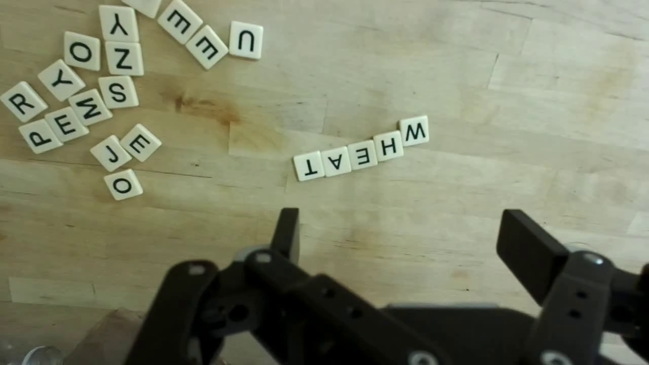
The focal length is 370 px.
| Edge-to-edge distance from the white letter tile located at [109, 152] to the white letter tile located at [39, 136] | 1.6cm |
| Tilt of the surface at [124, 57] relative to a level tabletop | 1 deg |
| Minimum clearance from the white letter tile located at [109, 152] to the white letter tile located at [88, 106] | 1.1cm |
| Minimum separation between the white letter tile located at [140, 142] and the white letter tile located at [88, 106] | 1.4cm |
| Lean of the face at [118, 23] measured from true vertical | 87 deg |
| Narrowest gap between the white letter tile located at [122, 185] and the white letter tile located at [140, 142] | 1.0cm |
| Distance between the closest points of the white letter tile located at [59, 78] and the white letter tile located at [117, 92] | 0.9cm |
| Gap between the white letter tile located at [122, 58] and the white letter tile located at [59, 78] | 1.8cm |
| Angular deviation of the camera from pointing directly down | 23 deg |
